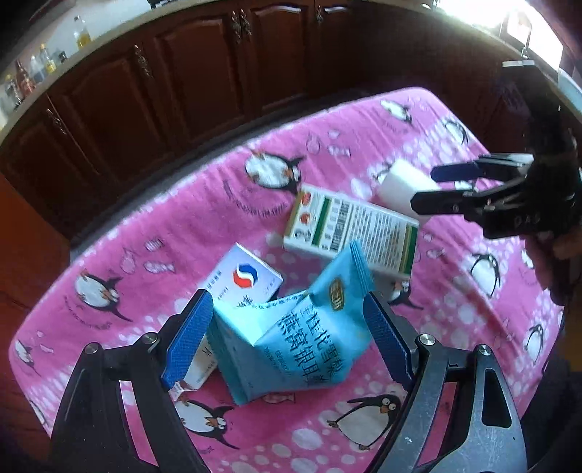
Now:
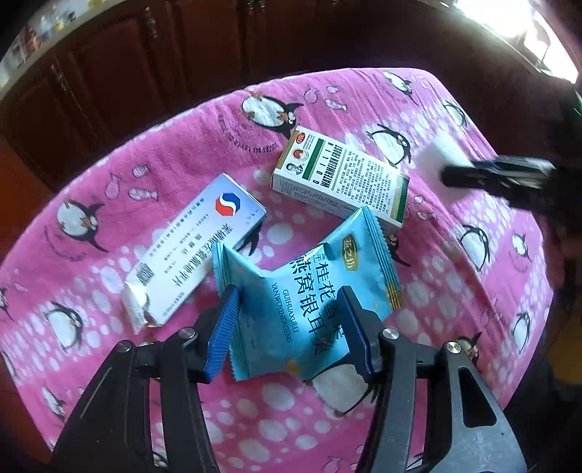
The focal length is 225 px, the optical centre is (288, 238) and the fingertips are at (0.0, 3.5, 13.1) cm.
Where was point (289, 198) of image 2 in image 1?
[302, 257]
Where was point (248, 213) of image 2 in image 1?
[266, 284]
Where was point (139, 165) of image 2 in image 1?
[151, 239]
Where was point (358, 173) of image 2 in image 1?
[366, 230]
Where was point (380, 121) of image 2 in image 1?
[384, 159]
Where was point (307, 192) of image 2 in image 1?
[318, 256]
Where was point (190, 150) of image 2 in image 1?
[199, 221]
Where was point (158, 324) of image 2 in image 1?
[193, 389]
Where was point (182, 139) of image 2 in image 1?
[189, 210]
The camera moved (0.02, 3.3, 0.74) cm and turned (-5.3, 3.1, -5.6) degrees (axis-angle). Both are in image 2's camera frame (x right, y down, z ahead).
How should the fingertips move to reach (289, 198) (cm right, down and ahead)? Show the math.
Same point in image 1: (302, 257)
Lens distortion: small
Corrected for the turn = (302, 257) rotated by (5.3, -3.1, 5.6) degrees = (289, 237)
Parallax in y = 237 - 198 = 39 px
Pixels from centre = 237 - 238 = -1 px
Depth = (focal length · move down - pixels from centre · move ahead) / parallax = (225 · 3.3 - (-1) · 0.74) / 39 = (742.5 - (-0.74)) / 39 = 743.24 / 39 = 19.1 cm
Right of the camera = (x - centre x) · depth / focal length = (289 - 288) · 19.1 / 225 = 0.1 cm
Down from the camera = (y - centre y) · depth / focal length = (198 - 238) · 19.1 / 225 = -3.4 cm
Offset = (right, down, depth) - fingertips = (0.1, -3.4, 19.1) - (0.0, 3.5, 13.1) = (0.1, -6.9, 6.0) cm
If I closed now, would that point be between the fingertips? no
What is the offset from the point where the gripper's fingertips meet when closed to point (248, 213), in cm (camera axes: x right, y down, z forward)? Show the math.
Same point in image 1: (266, 284)
Lens distortion: small
Corrected for the turn = (266, 284) rotated by (5.3, -3.1, 5.6) degrees = (251, 260)
Parallax in y = 260 - 213 = 47 px
Pixels from centre = 260 - 238 = 22 px
Depth = (focal length · move down - pixels from centre · move ahead) / parallax = (225 · 3.3 - 22 · 0.74) / 47 = (742.5 - 16.28) / 47 = 726.22 / 47 = 15.5 cm
Right of the camera = (x - centre x) · depth / focal length = (248 - 288) · 15.5 / 225 = -2.8 cm
Down from the camera = (y - centre y) · depth / focal length = (213 - 238) · 15.5 / 225 = -1.7 cm
Offset = (right, down, depth) - fingertips = (-2.8, -1.7, 15.5) - (0.0, 3.5, 13.1) = (-2.8, -5.2, 2.4) cm
If I closed now, would that point be between the fingertips? no
